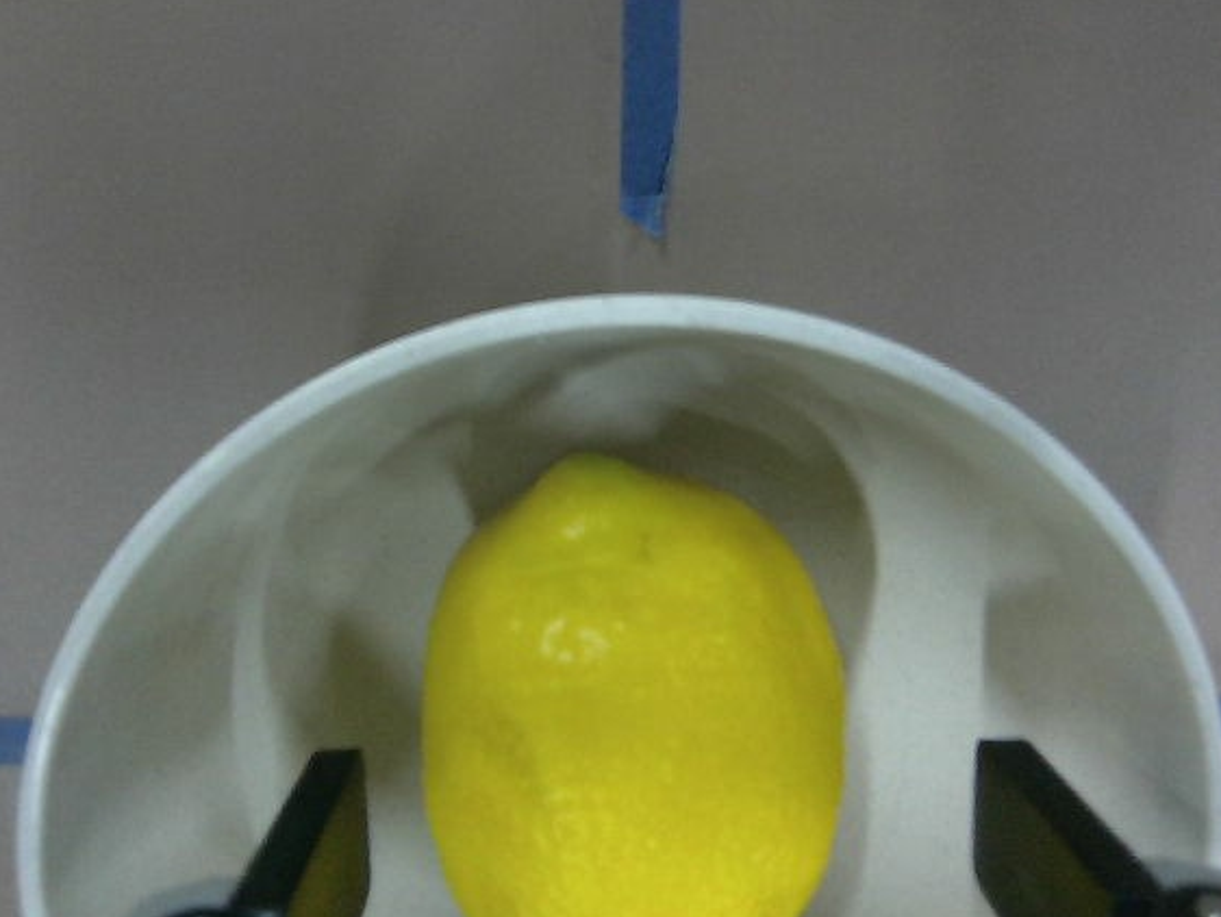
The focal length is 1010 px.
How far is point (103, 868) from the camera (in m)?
0.14
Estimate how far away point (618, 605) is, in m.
0.14
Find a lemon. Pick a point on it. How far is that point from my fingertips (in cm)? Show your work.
Where the fingertips would meet: at (664, 770), depth ~ 16.0 cm
Lemon: at (635, 707), depth ~ 14.2 cm
Forward = object depth - fingertip depth = 14.2 - 16.0 = -1.8 cm
Right of the fingertips ~ -0.5 cm
Down from the fingertips ~ -1.6 cm
Distance = sqrt(forward**2 + right**2 + down**2) = sqrt((-1.8)**2 + (-0.5)**2 + (-1.6)**2) = 2.5 cm
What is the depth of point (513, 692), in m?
0.14
